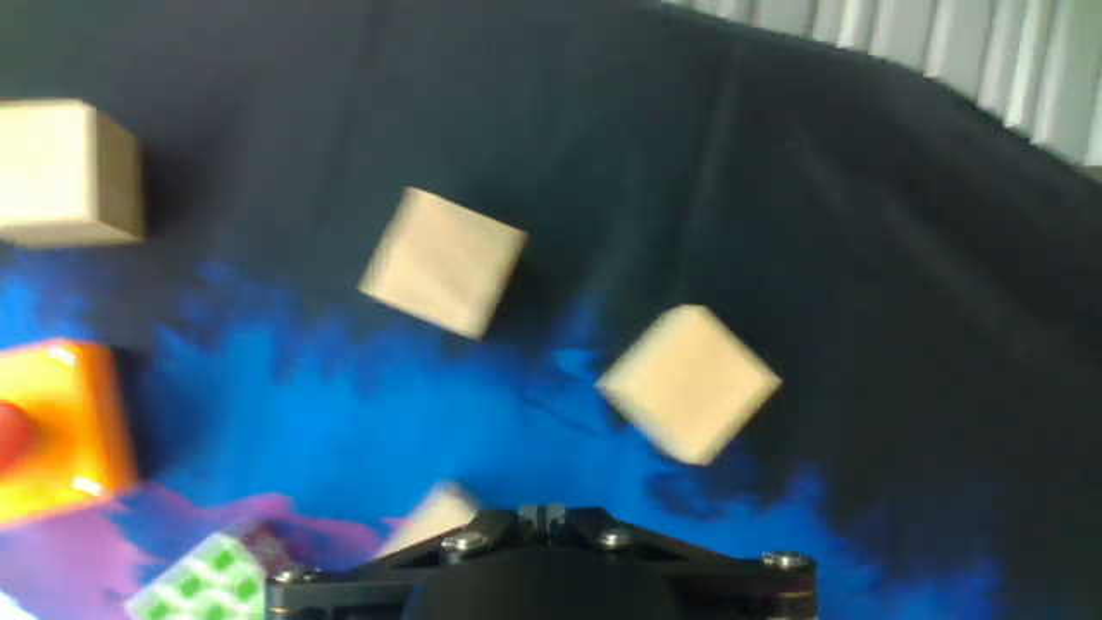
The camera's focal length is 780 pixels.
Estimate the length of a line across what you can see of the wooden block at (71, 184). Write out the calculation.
Real size: about 7.8 cm
Endpoints: (71, 100), (71, 245)
Apparent size = 245 - 100 = 145 px
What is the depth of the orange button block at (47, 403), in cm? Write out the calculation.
Real size: about 7.8 cm
Endpoints: (35, 345), (71, 510)
Apparent size = sqrt((71 - 35)^2 + (510 - 345)^2) = 169 px
Distance = focal length * real size / apparent size = 780 * 7.8 / 169 = 36.0 cm
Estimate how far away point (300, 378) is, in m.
0.43
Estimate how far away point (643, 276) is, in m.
0.46
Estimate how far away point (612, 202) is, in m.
0.46
